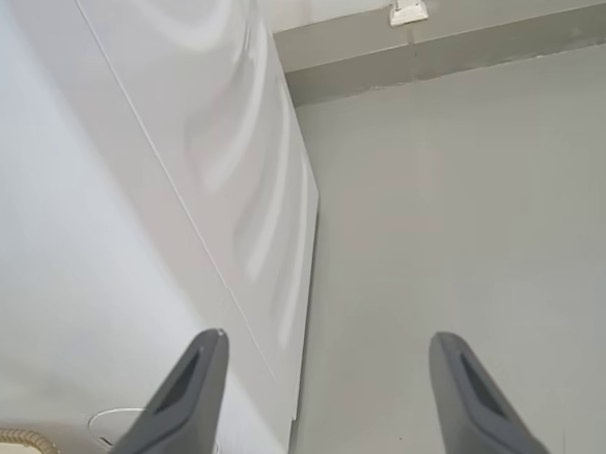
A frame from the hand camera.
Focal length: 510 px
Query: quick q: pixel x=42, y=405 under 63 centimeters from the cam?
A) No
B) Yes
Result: B
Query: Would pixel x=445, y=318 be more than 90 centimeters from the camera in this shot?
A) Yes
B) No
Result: B
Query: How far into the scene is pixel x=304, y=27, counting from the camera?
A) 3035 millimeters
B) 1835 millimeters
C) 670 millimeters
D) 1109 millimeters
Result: D
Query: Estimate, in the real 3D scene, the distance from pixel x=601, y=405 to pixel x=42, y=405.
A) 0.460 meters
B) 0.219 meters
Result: A
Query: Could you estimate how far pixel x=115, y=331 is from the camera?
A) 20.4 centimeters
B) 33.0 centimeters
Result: B
